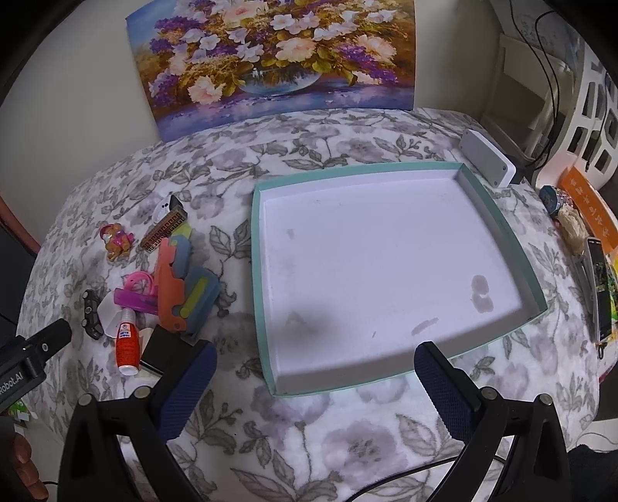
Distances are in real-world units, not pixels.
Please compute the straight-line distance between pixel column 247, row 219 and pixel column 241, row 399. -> 8.0 inches
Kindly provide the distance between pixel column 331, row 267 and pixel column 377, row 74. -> 16.7 inches
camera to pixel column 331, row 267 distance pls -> 9.3 inches
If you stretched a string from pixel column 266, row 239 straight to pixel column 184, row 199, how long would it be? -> 6.7 inches
